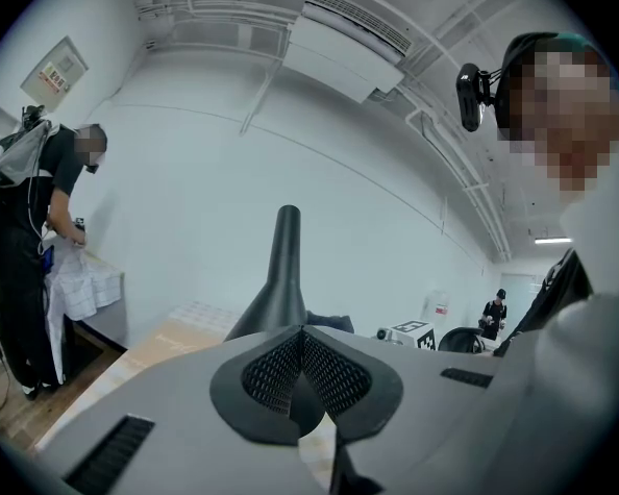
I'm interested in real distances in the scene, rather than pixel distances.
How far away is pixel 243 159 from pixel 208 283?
0.941m

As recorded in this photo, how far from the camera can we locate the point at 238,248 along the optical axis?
3.324ft

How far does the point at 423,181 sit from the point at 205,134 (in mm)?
2511

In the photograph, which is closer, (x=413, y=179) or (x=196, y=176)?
(x=196, y=176)

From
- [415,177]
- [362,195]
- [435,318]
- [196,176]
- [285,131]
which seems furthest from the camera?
[415,177]

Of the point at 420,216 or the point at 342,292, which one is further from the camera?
the point at 420,216

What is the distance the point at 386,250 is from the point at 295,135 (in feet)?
4.435

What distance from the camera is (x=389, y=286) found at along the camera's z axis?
1473mm

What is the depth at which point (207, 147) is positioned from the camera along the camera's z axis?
3.104 feet

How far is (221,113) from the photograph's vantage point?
3.180ft

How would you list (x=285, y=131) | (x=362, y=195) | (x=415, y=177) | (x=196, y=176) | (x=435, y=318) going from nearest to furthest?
(x=196, y=176), (x=285, y=131), (x=362, y=195), (x=435, y=318), (x=415, y=177)

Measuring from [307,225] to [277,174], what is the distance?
1.517ft

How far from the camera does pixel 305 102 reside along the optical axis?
1249 mm

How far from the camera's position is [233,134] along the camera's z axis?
101.6 centimetres

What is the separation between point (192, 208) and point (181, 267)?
0.411 meters

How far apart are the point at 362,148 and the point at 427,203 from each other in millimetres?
1169

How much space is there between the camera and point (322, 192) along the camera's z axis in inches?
49.37

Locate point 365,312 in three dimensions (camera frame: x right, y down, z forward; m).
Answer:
(0.518, 0.595, 1.360)

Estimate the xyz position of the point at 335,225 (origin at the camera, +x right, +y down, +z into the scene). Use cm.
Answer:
(21.0, -18.0, 127.8)

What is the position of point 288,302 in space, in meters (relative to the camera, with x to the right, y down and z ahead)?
(-0.025, 0.066, 0.179)

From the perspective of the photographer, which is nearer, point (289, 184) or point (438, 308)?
point (289, 184)

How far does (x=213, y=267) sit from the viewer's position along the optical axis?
948 millimetres

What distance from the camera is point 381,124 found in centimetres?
159.2
